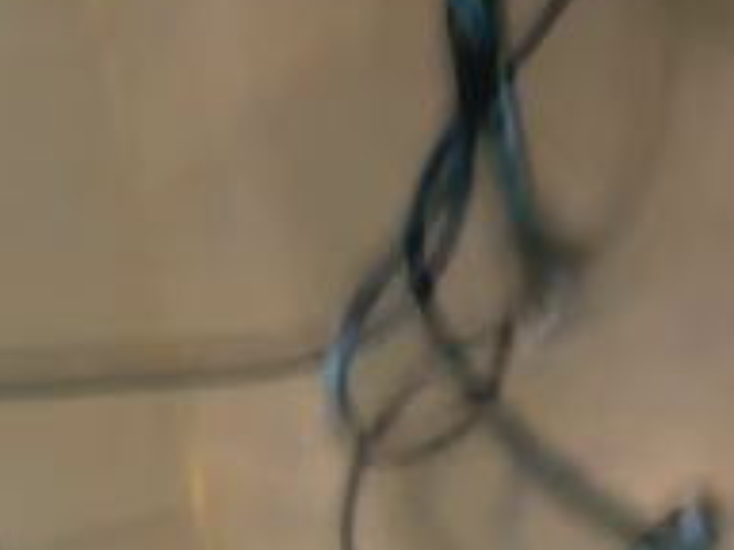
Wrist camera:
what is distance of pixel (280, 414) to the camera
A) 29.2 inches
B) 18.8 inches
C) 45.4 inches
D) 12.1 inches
A
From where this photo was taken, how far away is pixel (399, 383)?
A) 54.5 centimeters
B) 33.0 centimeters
A
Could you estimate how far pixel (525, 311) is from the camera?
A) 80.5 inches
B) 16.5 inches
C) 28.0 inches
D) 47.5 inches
B
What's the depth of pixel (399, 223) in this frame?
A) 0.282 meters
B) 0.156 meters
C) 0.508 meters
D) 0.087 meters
C
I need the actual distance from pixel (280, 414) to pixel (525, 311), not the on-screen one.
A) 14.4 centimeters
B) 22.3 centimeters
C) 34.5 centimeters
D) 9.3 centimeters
C
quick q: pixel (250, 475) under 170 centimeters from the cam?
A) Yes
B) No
A
